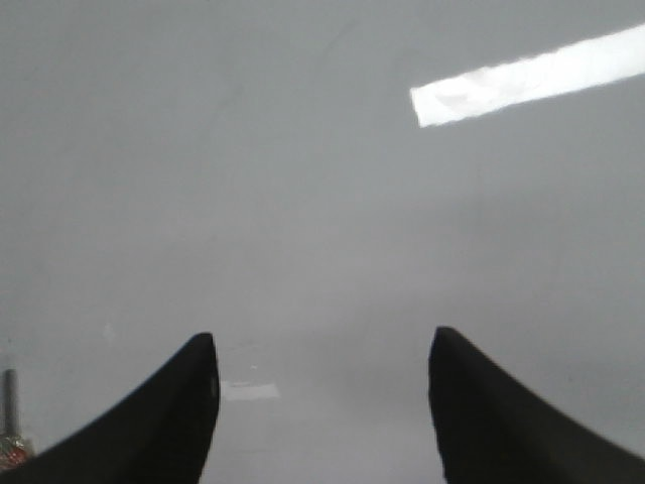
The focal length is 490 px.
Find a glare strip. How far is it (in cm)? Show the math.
Location: (606, 59)
Edges: (527, 58), (538, 99)
Span in the image = √((538 − 527)² + (99 − 58)²) = 42 px
Actual span ≈ 2.0 cm
Depth = focal length × actual span / span in the image = 490 × 2.0 / 42 = 23.3 cm
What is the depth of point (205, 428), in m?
0.104
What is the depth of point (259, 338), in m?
0.277
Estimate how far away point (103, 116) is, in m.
0.353
